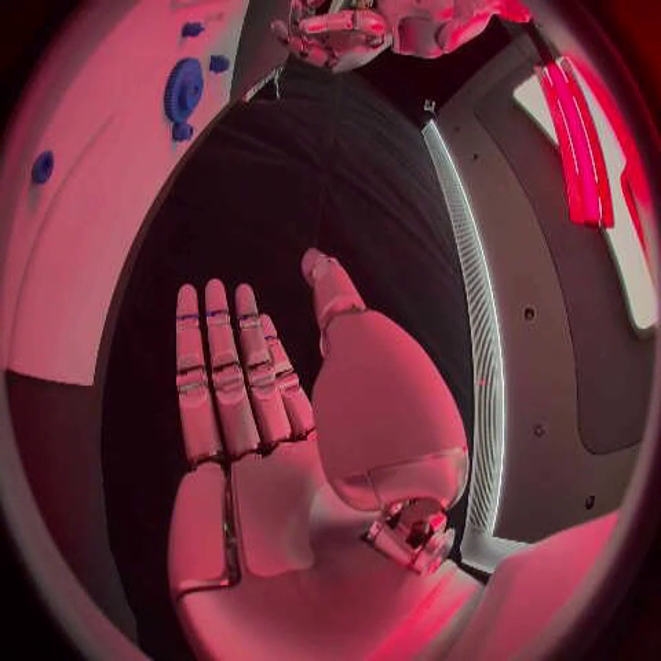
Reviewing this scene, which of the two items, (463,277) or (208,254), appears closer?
(208,254)

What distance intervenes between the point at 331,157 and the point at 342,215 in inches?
12.54

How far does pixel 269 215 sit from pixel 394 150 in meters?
1.287

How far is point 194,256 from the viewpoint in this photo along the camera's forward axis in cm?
42.5

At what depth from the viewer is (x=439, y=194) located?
1.385m

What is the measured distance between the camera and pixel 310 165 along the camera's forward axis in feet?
2.287

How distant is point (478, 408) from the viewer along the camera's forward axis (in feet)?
2.884

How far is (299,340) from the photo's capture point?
53.1 cm

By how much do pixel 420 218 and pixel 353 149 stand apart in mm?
563

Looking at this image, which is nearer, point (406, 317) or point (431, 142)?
point (406, 317)

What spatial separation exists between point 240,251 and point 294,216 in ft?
0.731

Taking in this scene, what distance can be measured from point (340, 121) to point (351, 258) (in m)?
0.909

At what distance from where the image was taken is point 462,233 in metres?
1.245

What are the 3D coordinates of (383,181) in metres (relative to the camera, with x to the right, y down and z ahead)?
(0.345, -0.720, 0.953)

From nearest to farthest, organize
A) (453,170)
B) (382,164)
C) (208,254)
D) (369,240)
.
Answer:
(208,254) < (369,240) < (382,164) < (453,170)

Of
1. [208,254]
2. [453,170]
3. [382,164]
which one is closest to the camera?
[208,254]

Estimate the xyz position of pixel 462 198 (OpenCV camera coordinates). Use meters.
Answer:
(1.279, -0.988, 1.301)

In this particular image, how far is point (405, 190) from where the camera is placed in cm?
105.8

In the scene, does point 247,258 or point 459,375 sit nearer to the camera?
point 247,258

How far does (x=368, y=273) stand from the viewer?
2.362 ft

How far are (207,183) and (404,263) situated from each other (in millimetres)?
881

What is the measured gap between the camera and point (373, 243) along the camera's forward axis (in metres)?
0.776

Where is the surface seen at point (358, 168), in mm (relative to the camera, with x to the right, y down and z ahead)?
(178, -709, 864)
